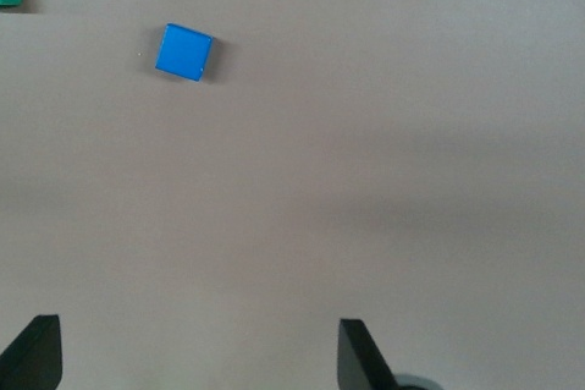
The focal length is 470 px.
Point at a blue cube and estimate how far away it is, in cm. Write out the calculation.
Position in the image: (186, 48)
Edges: (176, 75), (191, 29)
Size in pixels = sqrt((191 - 176)**2 + (75 - 29)**2) = 48 px
Physical size ~ 5.0 cm
Depth = focal length * physical size / size in pixels = 470 * 5.0 / 48 = 49.0 cm
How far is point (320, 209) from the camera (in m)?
0.599
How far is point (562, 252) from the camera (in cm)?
60.9
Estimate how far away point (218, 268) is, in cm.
62.5
